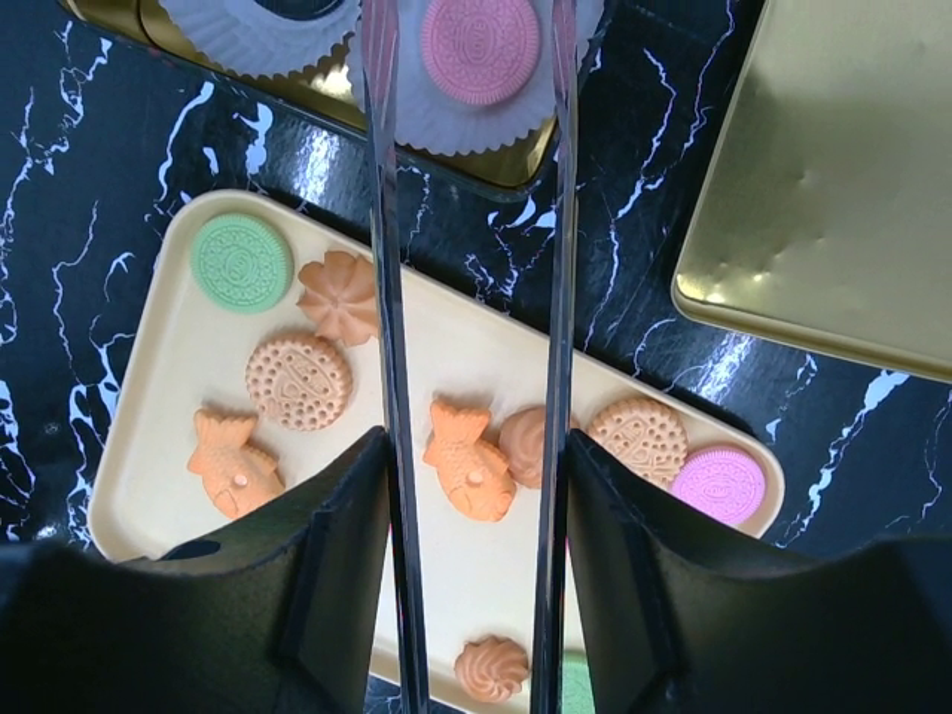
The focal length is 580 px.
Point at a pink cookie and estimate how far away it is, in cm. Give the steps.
Pixel: (478, 43)
Edges: (423, 52), (539, 52)
Span in pixels = 539 − 423 = 116 px
Actual span ≈ 4.4 cm
Depth = focal length × actual span ÷ span in pixels = 580 × 4.4 ÷ 116 = 22.0 cm
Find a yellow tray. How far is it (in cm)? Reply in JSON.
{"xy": [818, 249], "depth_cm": 24.8}
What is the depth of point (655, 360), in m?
0.27
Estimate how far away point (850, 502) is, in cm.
29.0
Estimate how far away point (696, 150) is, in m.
0.24
